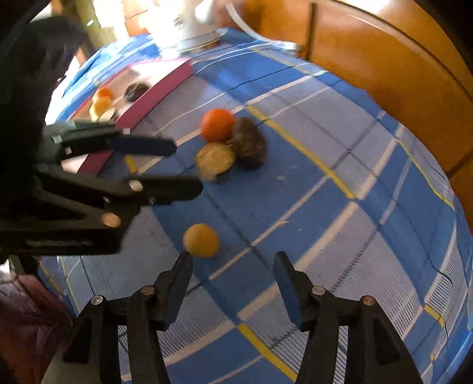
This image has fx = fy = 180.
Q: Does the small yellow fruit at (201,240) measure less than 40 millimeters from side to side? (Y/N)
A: Y
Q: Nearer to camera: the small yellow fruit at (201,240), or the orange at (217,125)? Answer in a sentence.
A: The small yellow fruit is closer to the camera.
